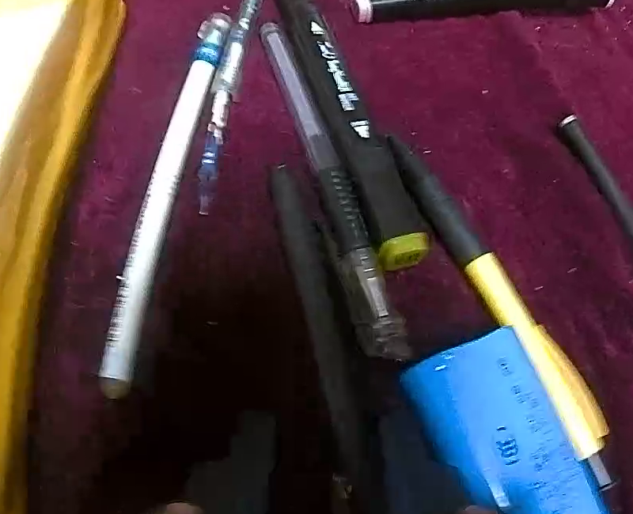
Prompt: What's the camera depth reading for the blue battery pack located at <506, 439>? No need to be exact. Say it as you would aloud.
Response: one hundred seven millimetres

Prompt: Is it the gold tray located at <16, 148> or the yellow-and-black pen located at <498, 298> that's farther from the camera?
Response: the yellow-and-black pen

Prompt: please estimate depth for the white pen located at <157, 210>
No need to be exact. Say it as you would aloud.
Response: one hundred forty-five millimetres

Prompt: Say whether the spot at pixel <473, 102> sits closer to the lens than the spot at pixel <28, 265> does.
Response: nope

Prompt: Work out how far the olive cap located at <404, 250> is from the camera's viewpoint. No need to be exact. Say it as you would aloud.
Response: one hundred thirty-four millimetres

